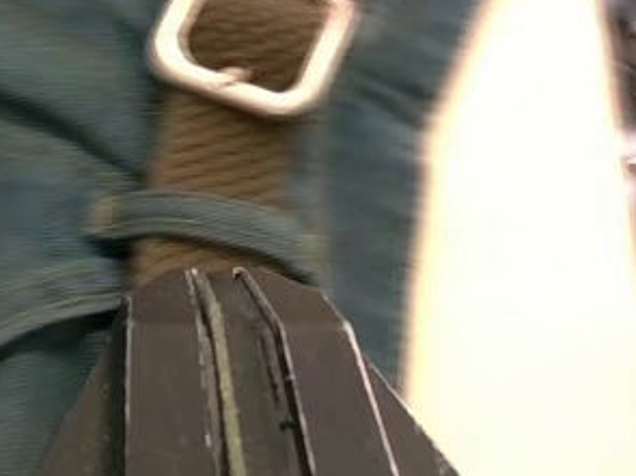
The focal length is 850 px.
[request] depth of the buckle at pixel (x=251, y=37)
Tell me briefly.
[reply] 20.5 centimetres or so.
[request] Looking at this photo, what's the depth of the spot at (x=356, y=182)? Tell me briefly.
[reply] It's roughly 22.7 centimetres from the lens.
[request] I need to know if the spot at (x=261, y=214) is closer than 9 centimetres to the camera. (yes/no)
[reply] no
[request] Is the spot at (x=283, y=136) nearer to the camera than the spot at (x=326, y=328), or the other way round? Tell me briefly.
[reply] It looks like the spot at (x=326, y=328) is nearer.
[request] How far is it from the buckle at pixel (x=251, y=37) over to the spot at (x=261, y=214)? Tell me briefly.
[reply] They're about 5.1 centimetres apart.
